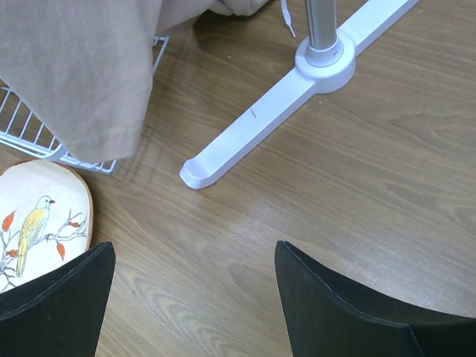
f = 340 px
If the photo were flipped horizontally, which side would the white clothes-rail stand @ 325,57 be on, left or right?
Answer: left
On which side should I place a label so it sits over the white clothes-rail stand @ 325,57, right or left?
Answer: right
